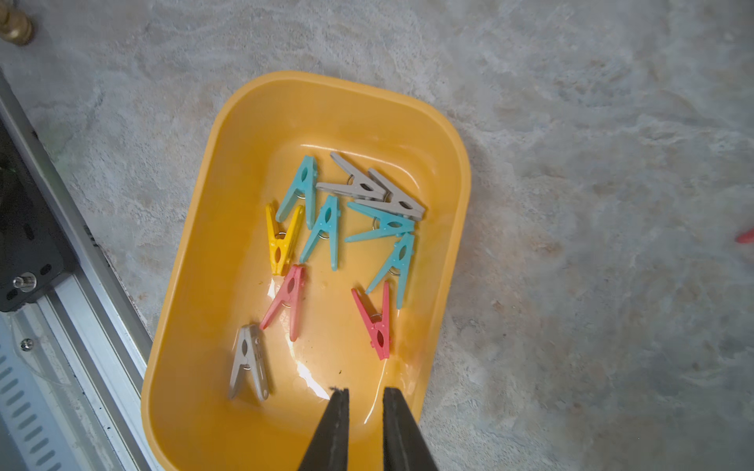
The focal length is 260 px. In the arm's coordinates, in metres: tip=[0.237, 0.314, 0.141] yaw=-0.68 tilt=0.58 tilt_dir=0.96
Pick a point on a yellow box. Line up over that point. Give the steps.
Yellow box: at (326, 113)
Going straight down, the gripper lands at: (373, 337)
Gap right in the image ≈ -0.035 m
Gap up in the image ≈ 0.151 m
Image right, in the arm's axes = (cos(yaw), sin(yaw)) = (cos(-0.68), sin(-0.68)) = (0.778, -0.629)
Image up, in the arm's axes = (-sin(yaw), cos(yaw)) = (0.629, 0.778)
Move = gap right * image right + gap up * image up = -0.035 * (0.778, -0.629) + 0.151 * (0.629, 0.778) = (0.068, 0.139) m
Target = tip + move = (0.237, 0.314) + (0.068, 0.139) = (0.305, 0.453) m
Length of the move = sqrt(0.068^2 + 0.139^2) = 0.155 m
Lined up already (within 0.02 m)? 0.155 >= 0.02, so no
